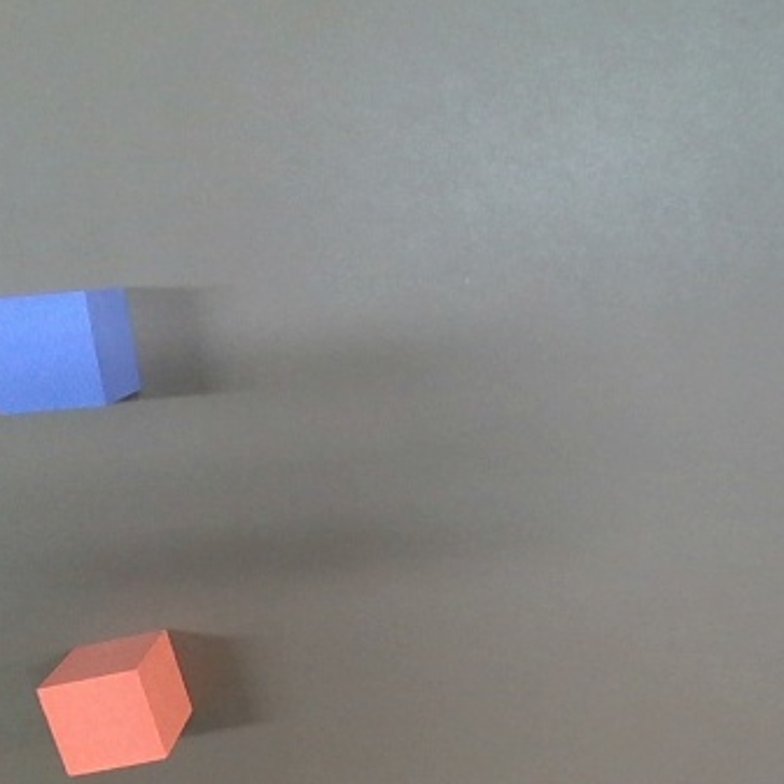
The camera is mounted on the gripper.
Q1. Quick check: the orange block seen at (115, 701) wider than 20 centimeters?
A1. No

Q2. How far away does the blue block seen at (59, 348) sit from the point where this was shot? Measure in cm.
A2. 46.5 centimeters

